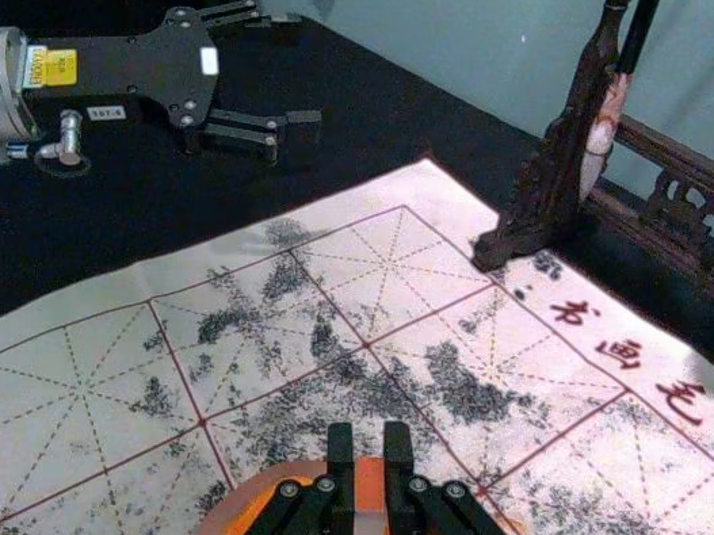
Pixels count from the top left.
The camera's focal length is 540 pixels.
**Which of the point at 484,132 and the point at 609,503 is the camera farther from?**
The point at 484,132.

**I'm trying to figure out if the point at 180,443 or the point at 374,234 is closer to the camera. Which?**
The point at 180,443.

**distance camera the point at 695,222
I need it in mm.**
About 264 millimeters.

**depth of the point at 83,430
I need it in mm.**
About 265 millimeters.

